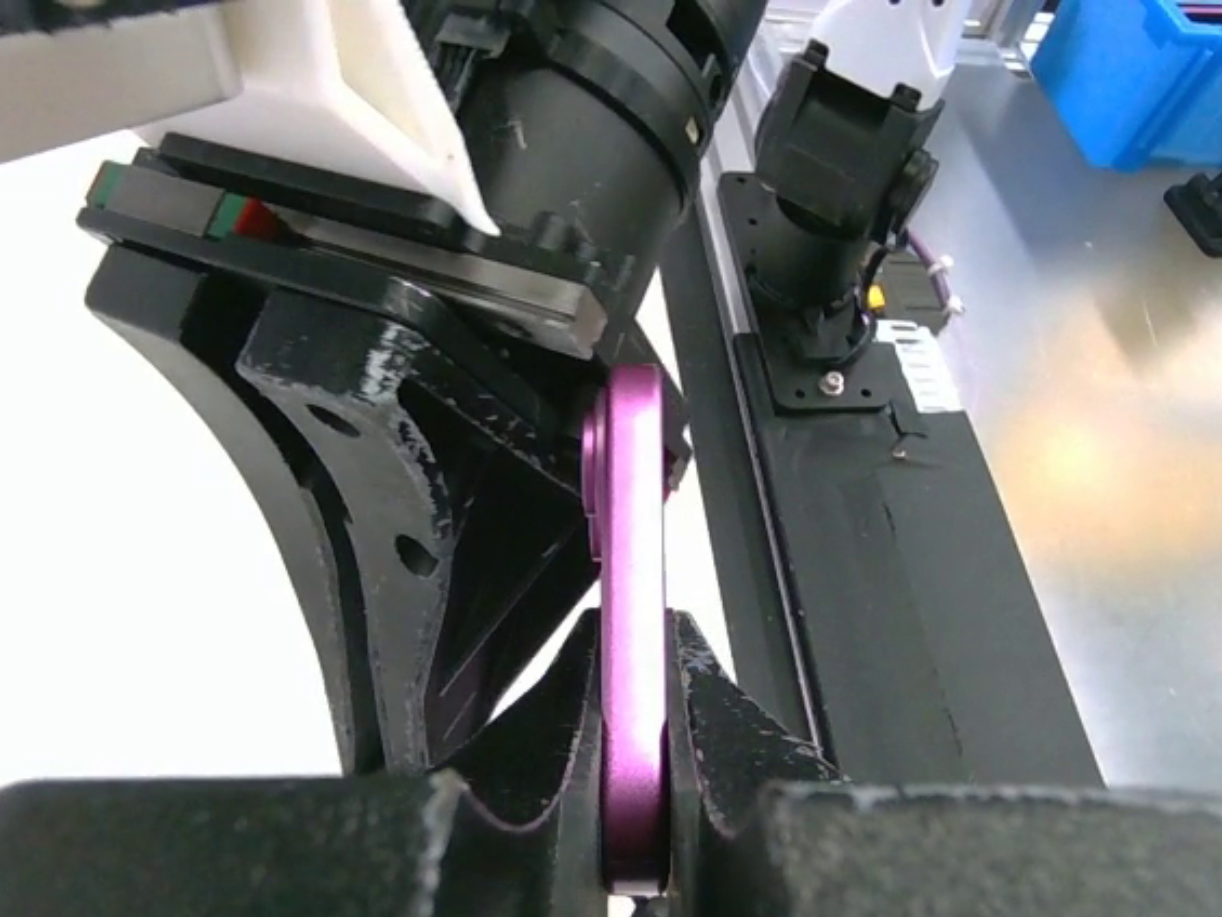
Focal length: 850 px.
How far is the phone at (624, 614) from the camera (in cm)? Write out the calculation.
True size ≈ 7.0 cm
Endpoints: (623, 366), (626, 892)
Size in the image = sqrt((626 - 623)^2 + (892 - 366)^2) = 526 px
Distance = focal length * true size / size in the image = 850 * 7.0 / 526 = 11.3 cm
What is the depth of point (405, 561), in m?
0.14
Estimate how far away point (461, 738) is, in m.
0.18
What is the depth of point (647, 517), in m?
0.11
